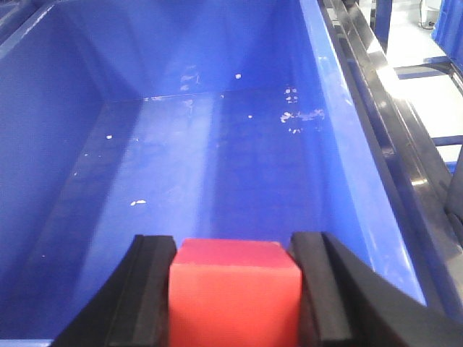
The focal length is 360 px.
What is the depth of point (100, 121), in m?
0.573
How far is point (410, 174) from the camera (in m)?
0.387
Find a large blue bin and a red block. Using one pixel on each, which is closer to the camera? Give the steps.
Large blue bin: at (185, 118), depth ≈ 54.9 cm
Red block: at (235, 289), depth ≈ 8.7 cm
Compare the depths: 8.7 < 54.9
Answer: red block
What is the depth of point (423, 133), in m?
0.437
